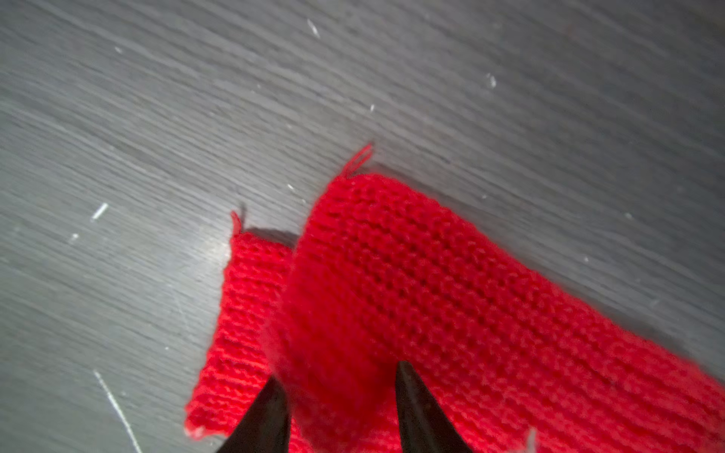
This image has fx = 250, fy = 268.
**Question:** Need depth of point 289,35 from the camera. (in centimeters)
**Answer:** Roughly 8 centimeters from the viewpoint.

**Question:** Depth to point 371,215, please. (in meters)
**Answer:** 0.09 meters or so.

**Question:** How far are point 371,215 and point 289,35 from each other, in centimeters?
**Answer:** I get 6 centimeters.

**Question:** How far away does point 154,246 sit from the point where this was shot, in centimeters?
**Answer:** Approximately 11 centimeters.

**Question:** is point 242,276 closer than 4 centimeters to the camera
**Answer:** No

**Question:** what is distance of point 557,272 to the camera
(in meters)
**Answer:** Its depth is about 0.10 meters.

